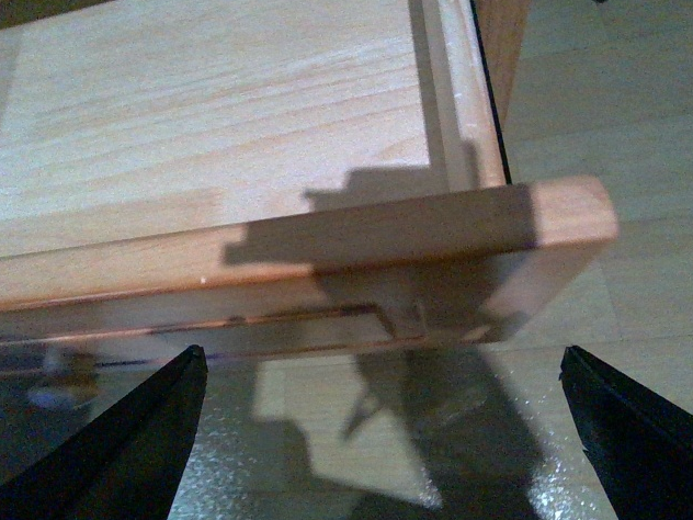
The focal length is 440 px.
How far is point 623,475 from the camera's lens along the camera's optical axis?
0.262ft

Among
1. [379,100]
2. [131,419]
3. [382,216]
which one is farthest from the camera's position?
[379,100]

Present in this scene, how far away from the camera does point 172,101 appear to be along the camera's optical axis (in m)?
0.251

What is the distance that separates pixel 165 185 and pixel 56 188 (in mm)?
71

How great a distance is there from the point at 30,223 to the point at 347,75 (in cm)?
19.3

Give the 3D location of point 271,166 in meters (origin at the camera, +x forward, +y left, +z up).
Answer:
(0.221, 0.038, 0.047)

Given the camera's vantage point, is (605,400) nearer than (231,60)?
Yes

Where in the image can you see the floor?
[609,117]

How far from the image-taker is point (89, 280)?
0.359ft

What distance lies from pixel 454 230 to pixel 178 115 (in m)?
0.207

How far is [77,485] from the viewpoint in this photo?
0.060 metres

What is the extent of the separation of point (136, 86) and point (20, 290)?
0.621 ft

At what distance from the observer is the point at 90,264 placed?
0.363ft

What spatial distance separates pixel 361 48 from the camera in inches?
9.26

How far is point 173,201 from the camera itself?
22.6 cm

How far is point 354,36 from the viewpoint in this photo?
0.239 m

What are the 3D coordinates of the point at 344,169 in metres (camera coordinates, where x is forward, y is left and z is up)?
(0.212, 0.001, 0.044)

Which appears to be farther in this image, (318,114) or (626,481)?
(318,114)
